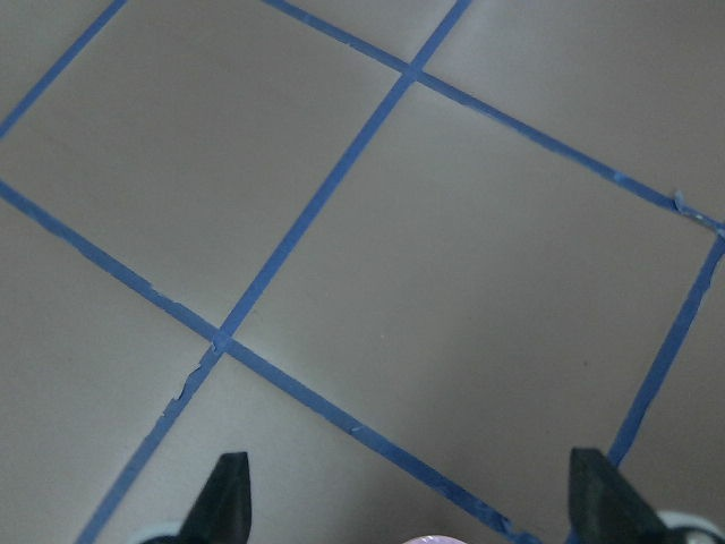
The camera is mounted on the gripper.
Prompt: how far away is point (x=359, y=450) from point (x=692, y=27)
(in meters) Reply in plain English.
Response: The distance separating point (x=692, y=27) and point (x=359, y=450) is roughly 0.396 m.

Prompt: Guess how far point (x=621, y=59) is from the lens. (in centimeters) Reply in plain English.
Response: The camera sees point (x=621, y=59) at a depth of 39.2 cm.

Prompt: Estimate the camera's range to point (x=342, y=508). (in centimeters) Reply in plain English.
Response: The depth of point (x=342, y=508) is 31.1 cm.

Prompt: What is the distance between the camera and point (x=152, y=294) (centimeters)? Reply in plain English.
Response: Point (x=152, y=294) appears at a camera distance of 35.4 cm.

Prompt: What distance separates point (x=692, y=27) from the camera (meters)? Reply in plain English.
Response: From the lens, point (x=692, y=27) is about 0.397 m away.

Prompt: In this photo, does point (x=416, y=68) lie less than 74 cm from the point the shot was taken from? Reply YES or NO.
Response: YES.

